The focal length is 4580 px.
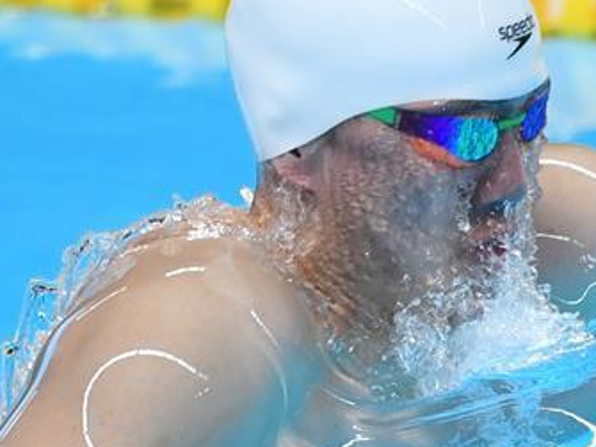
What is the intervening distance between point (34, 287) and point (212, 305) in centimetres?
106

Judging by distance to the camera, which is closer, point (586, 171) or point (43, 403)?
point (43, 403)

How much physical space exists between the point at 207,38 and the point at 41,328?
5756 millimetres

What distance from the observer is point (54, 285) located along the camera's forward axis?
5908 mm

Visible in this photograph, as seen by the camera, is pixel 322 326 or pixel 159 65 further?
pixel 159 65

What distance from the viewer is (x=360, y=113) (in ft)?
16.7

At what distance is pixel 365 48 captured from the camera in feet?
16.6

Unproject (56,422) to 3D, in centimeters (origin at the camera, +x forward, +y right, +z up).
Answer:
(465, -25, -20)

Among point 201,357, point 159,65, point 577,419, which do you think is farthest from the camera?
point 159,65

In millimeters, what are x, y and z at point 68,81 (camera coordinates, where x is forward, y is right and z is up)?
(11263, -565, 350)

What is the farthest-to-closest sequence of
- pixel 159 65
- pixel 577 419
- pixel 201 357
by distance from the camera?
pixel 159 65 > pixel 577 419 > pixel 201 357

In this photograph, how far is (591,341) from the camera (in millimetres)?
5893

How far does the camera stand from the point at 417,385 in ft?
17.6

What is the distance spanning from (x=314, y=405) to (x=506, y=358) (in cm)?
45

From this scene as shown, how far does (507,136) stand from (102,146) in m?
5.00

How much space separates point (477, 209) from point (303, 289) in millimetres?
225

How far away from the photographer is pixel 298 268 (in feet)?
17.0

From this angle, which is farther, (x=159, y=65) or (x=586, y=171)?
(x=159, y=65)

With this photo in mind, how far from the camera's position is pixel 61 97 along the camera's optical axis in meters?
11.0

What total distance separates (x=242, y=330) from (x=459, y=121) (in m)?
0.39

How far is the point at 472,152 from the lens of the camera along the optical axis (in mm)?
5045

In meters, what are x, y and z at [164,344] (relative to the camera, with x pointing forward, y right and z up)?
(4.70, -0.14, -0.12)

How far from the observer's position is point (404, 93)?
5048 millimetres
